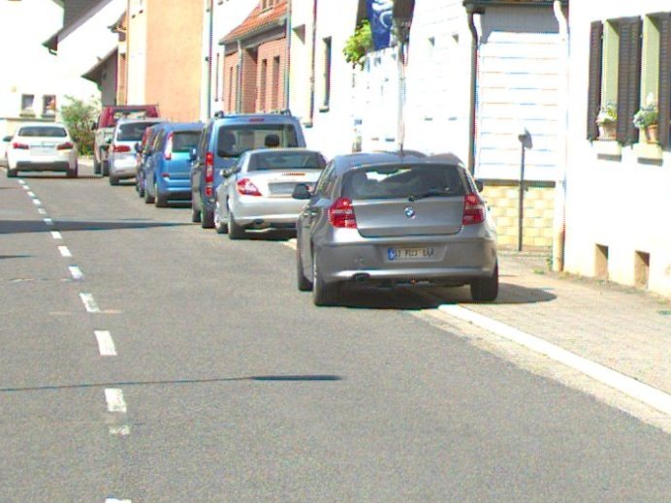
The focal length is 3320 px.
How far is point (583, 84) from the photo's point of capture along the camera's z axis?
43759 millimetres

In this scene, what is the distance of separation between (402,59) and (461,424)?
1520 inches

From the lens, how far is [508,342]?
1010 inches

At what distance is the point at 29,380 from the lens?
2150 cm

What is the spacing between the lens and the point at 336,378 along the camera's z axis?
21830 mm

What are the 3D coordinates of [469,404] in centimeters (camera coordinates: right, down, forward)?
(80, 91, 1981)

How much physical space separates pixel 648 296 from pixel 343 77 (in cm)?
3457

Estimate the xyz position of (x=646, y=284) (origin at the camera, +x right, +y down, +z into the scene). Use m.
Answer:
(3.15, 0.33, 33.64)

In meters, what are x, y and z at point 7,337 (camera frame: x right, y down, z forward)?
(-2.51, 0.66, 25.49)

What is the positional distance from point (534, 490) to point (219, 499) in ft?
4.88

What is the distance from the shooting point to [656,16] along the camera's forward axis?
34.3m

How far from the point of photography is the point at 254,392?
2073 cm

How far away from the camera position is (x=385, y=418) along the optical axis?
18.8 metres

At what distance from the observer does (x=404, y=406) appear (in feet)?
64.1

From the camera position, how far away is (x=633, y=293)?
32.3m
